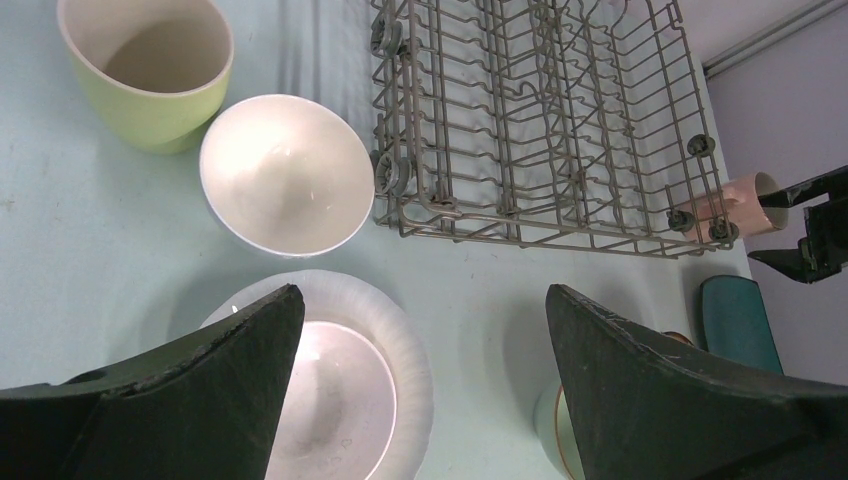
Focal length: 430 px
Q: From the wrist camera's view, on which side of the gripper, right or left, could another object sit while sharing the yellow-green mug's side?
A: left
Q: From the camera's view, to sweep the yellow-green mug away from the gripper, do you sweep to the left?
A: yes
